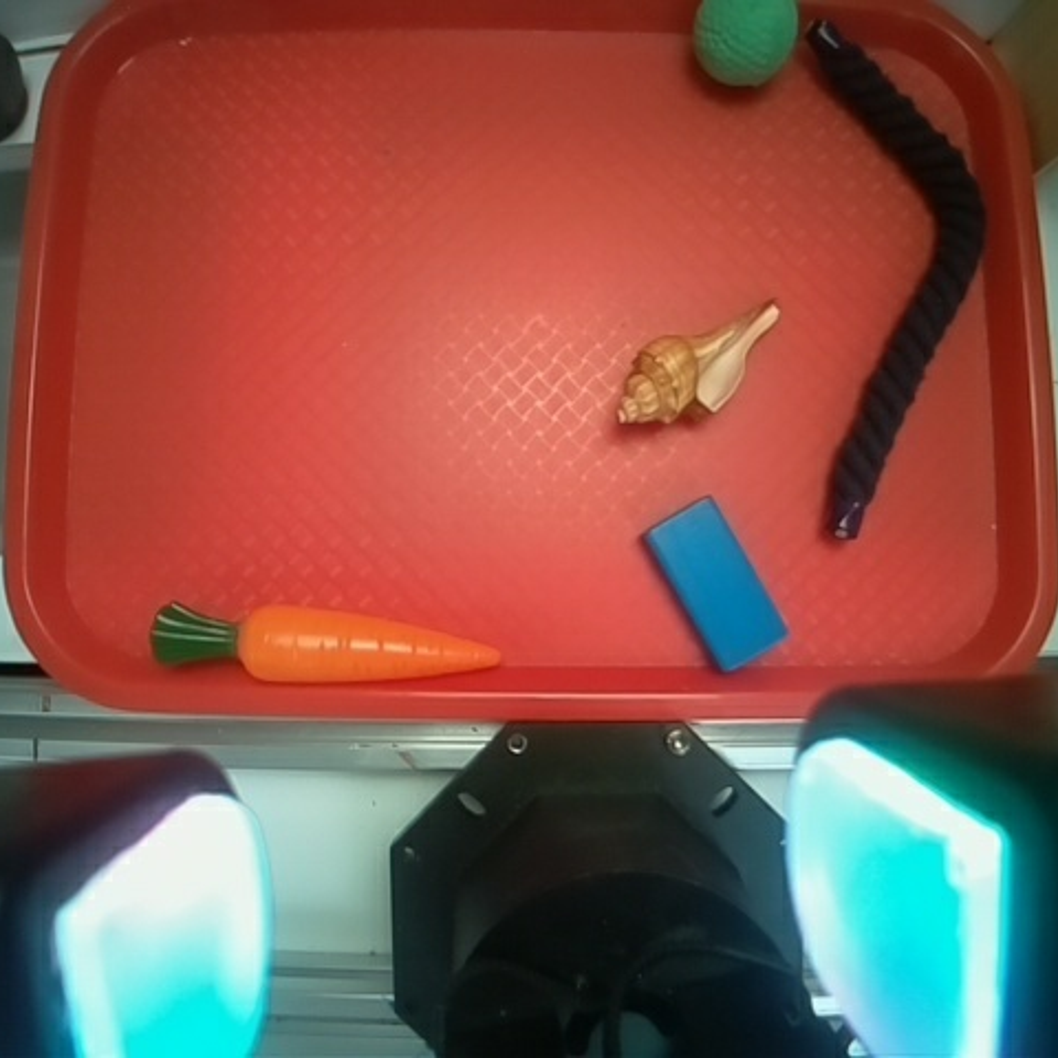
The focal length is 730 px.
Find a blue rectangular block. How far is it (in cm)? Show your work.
Position in the image: (713, 583)
Opposite edges: (674, 514), (758, 659)
Span in pixels = √((758 − 674)² + (659 − 514)²) = 168 px
Actual span ≈ 6.4 cm
Depth = focal length × actual span ÷ span in pixels = 730 × 6.4 ÷ 168 = 27.8 cm
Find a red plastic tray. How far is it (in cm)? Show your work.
Position in the image: (309, 265)
Opposite edges: (16, 360), (1043, 360)
Span in pixels = 1043 − 16 = 1027 px
Actual span ≈ 41.5 cm
Depth = focal length × actual span ÷ span in pixels = 730 × 41.5 ÷ 1027 = 29.5 cm
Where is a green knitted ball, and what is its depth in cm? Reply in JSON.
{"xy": [746, 38], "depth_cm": 27.0}
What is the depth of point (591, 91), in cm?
29.9
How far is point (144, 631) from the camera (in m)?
0.282
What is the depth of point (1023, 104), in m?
0.291
